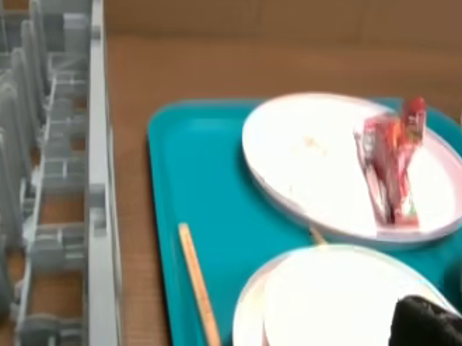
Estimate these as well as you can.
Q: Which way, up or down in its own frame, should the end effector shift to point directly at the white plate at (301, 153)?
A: The gripper should go down.
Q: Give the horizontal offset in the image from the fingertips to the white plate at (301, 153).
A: Looks like 110mm right.
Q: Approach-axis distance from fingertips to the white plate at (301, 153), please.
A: That'd be 289mm.
